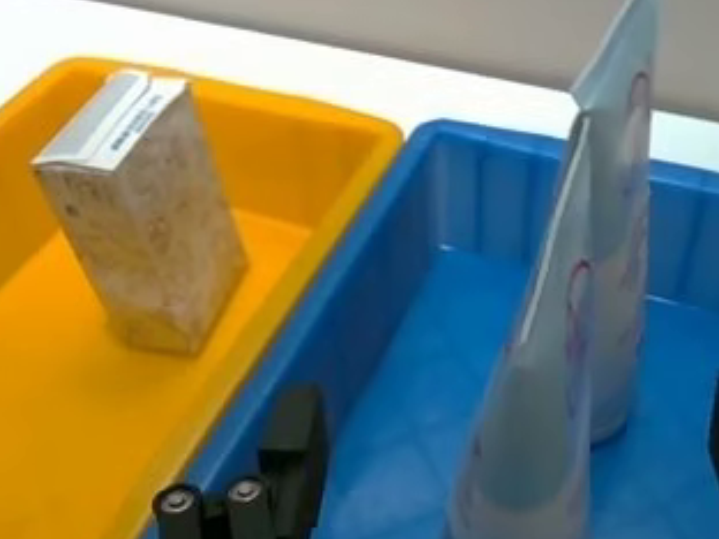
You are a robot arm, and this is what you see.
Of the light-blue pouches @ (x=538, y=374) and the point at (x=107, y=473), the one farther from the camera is the point at (x=107, y=473).
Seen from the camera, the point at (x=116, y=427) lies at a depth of 37.5 centimeters.
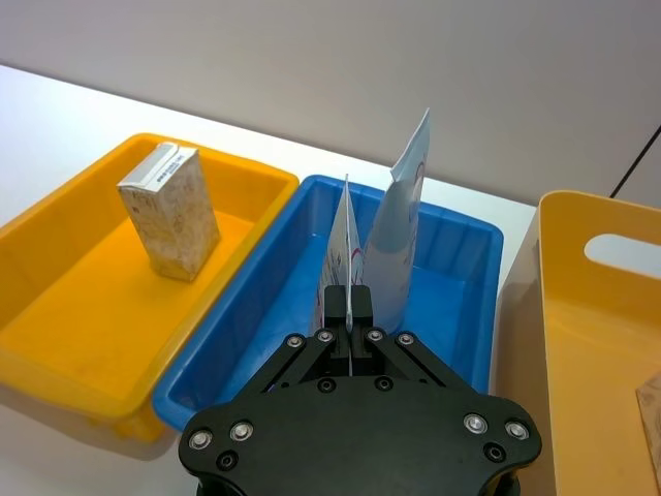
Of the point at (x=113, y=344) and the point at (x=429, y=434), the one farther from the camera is the point at (x=113, y=344).
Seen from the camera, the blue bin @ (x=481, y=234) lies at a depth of 34.4 centimeters.
